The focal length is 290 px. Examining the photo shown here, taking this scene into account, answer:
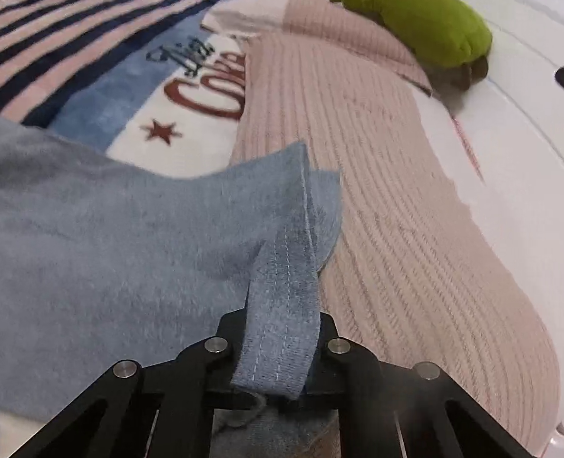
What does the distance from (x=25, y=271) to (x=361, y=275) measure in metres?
0.189

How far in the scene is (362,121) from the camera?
0.992 ft

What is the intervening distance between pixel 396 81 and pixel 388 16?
0.179m

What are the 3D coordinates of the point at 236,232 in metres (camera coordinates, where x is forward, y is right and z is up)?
(0.161, -0.025, -0.002)

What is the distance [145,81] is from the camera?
0.899 ft

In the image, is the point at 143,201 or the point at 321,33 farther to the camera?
the point at 321,33

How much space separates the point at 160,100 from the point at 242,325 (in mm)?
267

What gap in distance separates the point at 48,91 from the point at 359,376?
0.330 m

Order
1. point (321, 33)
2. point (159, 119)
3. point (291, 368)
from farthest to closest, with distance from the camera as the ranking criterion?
point (321, 33) > point (159, 119) > point (291, 368)

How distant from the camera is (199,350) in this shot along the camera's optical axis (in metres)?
0.081

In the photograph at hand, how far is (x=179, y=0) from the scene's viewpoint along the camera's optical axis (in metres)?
0.488

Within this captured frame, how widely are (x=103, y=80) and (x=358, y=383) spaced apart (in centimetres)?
34.1

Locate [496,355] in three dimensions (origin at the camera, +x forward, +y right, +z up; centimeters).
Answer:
(13.7, 13.8, -8.3)

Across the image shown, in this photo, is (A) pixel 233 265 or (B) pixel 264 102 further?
(B) pixel 264 102

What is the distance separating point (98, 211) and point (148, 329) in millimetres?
86

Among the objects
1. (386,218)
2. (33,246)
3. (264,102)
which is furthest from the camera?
(264,102)

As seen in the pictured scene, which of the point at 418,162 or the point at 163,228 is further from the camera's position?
the point at 418,162

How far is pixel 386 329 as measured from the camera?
0.447 feet

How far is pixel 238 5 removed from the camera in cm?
45.1

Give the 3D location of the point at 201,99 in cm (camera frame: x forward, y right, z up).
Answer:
(30.3, -9.2, 14.9)

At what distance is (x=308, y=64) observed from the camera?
0.343 metres

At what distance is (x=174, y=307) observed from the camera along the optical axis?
0.132 m

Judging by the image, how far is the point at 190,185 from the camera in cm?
19.1
